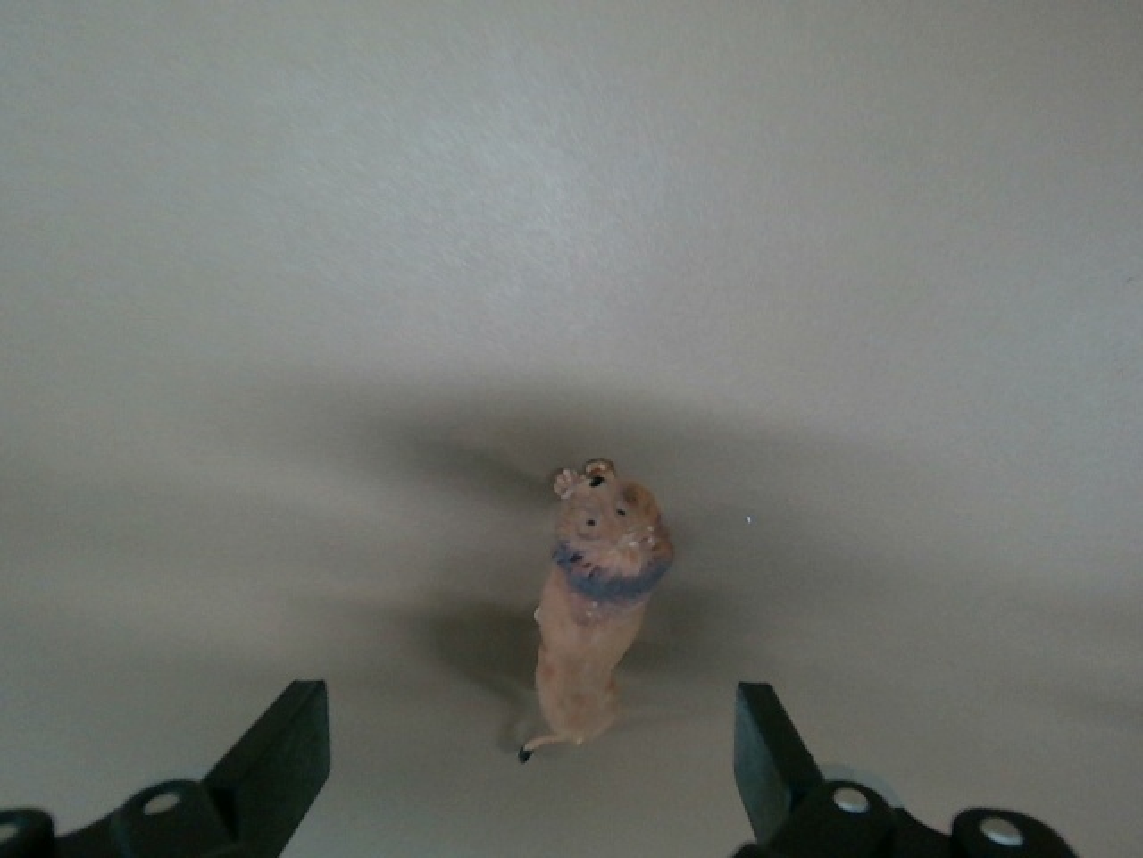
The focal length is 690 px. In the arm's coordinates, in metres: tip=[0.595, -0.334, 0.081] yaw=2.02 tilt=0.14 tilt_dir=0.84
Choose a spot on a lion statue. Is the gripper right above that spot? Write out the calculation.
Lion statue: pixel (599, 599)
Going straight down, the gripper lands at: (534, 601)
Error right in the image ≈ 0.018 m
Error up in the image ≈ 0.012 m
Image right, in the arm's axes = (cos(yaw), sin(yaw)) = (cos(2.02), sin(2.02)) = (-0.434, 0.901)
Image up, in the arm's axes = (-sin(yaw), cos(yaw)) = (-0.901, -0.434)
Move = error right × image right + error up × image up = 0.018 × (-0.434, 0.901) + 0.012 × (-0.901, -0.434) = (-0.019, 0.011) m
New position = tip + move = (0.595, -0.334) + (-0.019, 0.011) = (0.576, -0.323) m
Distance to move = √((-0.019)² + 0.011²) = 0.022 m
Lined up (within 0.02 m)? 0.022 ≥ 0.02, so no
